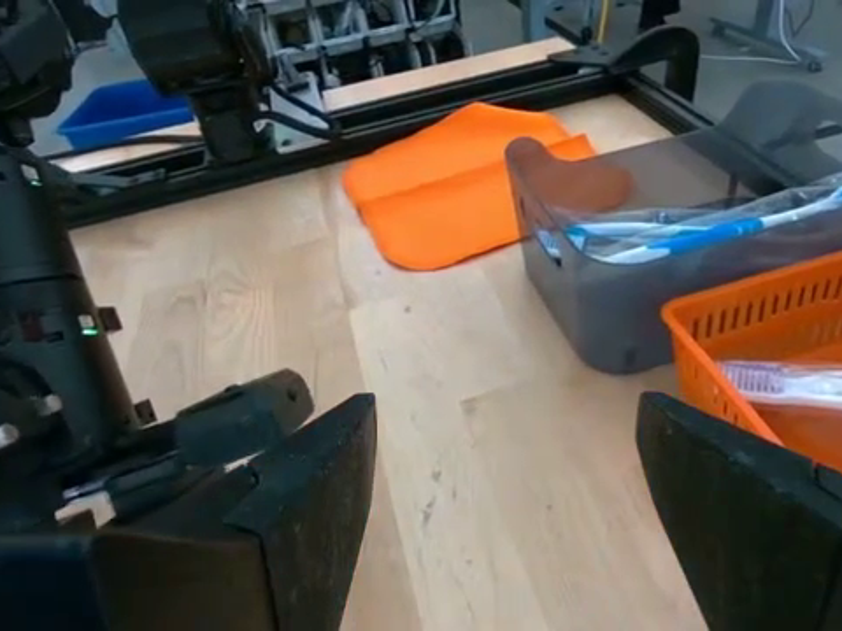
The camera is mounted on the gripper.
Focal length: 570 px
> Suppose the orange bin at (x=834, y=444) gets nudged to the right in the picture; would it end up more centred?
no
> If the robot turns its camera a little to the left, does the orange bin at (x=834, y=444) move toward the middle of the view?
no
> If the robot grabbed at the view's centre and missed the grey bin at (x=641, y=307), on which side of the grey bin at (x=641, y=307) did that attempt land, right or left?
left
